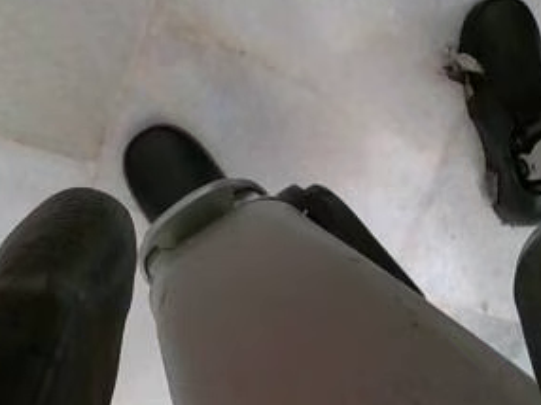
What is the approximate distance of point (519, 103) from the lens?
624 mm

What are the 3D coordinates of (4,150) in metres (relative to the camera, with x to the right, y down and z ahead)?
(-0.209, -0.041, 0.603)

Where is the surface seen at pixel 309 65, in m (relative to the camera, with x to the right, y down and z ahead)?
(0.031, -0.113, 0.633)

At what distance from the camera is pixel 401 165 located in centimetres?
66.0

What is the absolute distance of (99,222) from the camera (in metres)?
0.09

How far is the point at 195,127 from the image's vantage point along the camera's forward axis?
62.5 centimetres

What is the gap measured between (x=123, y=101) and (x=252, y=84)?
0.10 meters

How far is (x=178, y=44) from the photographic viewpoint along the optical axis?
612mm

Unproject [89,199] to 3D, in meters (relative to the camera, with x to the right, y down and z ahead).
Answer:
(-0.024, 0.000, 0.101)

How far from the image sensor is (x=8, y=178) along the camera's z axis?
0.61 m

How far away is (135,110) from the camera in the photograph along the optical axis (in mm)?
615

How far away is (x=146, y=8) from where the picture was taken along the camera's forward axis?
0.60 m

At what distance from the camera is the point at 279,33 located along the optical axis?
62.4 cm
